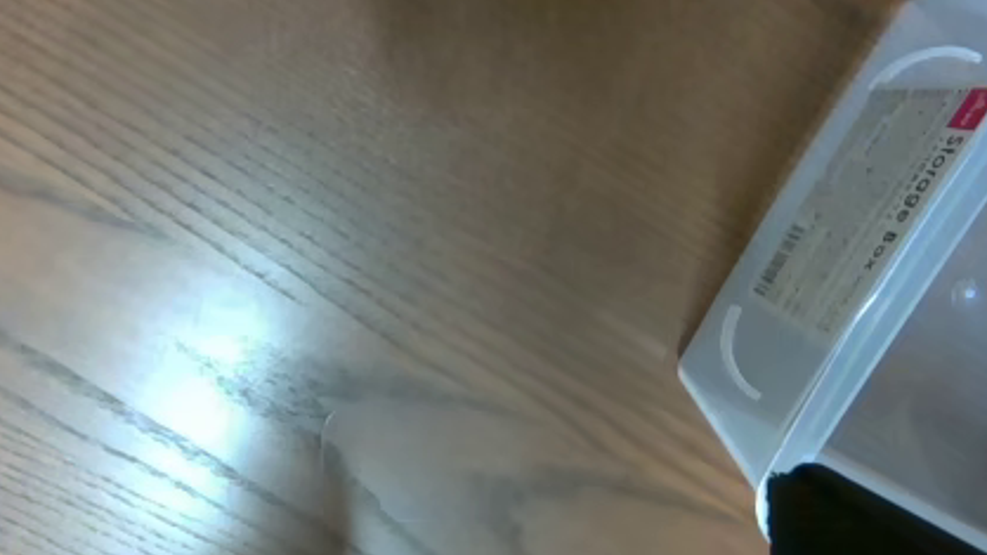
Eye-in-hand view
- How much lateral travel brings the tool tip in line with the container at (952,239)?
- That's 0.134 m right.
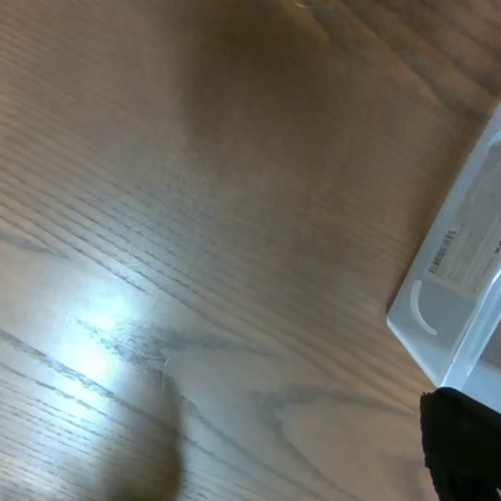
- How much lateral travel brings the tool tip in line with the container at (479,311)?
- That's 0.116 m right.
